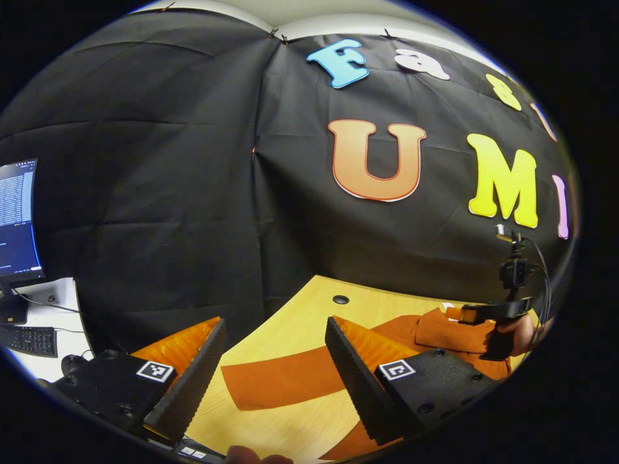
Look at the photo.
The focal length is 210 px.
Q1. nearer the camera? point (x=171, y=121) or point (x=393, y=359)
A1. point (x=393, y=359)

Q2. Find the depth of point (x=133, y=202). Use centimetres.
A2. 46.2

Q3. What's the camera's distance to point (x=205, y=130) (centimetres)?
A3. 56.9

Q4. camera to point (x=323, y=100) distance pls
Use centimetres.
A4. 61.7

Q5. Tell me the distance from the viewpoint to point (x=162, y=312). Use centimetres.
A5. 54.0

Q6. How far is point (x=155, y=280) from point (x=393, y=359) (centimetres)?
A6. 71.6

Q7. Find the depth of point (x=155, y=280). Use centimetres.
A7. 52.5

